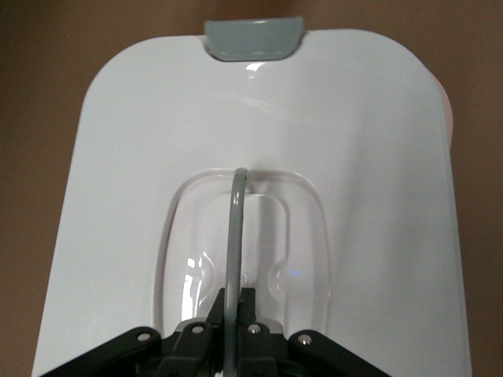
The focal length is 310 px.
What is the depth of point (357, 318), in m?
0.184
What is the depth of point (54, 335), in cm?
19.0
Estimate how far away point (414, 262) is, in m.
0.188
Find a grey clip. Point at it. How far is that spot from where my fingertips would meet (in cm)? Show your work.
Where the fingertips would meet: at (234, 306), depth ≈ 16.4 cm
Grey clip: at (273, 38), depth ≈ 22.7 cm
Forward = object depth − fingertip depth = 22.7 − 16.4 = 6.3 cm
Right of the fingertips ≈ 2.5 cm
Down from the fingertips ≈ -17.7 cm
Straight-line distance = √(forward² + right² + down²) = √(6.3² + 2.5² + (-17.7)²) = 19.0 cm
